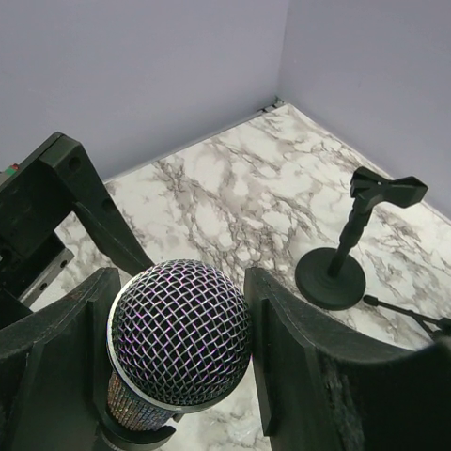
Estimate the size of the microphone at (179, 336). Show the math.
Physical size ≈ 4.8 cm
Endpoints: (179, 260), (179, 413)
Size in pixels = 413 - 260 = 153 px
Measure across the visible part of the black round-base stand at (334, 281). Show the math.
Physical size ≈ 10.8 cm
Endpoints: (297, 265), (363, 294)
Size in pixels = sqrt((363 - 297)^2 + (294 - 265)^2) = 72 px
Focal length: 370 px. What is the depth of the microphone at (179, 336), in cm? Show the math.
Distance = focal length * physical size / size in pixels = 370 * 4.8 / 153 = 11.6 cm
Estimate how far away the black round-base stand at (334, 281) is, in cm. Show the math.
Distance = focal length * physical size / size in pixels = 370 * 10.8 / 72 = 55.5 cm
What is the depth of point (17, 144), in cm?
63.8
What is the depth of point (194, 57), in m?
0.718
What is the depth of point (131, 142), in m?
0.771
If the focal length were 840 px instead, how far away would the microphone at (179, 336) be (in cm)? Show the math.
Distance = focal length * physical size / size in pixels = 840 * 4.8 / 153 = 26.4 cm
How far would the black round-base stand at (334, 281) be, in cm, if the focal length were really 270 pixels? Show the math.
Distance = focal length * physical size / size in pixels = 270 * 10.8 / 72 = 40.5 cm
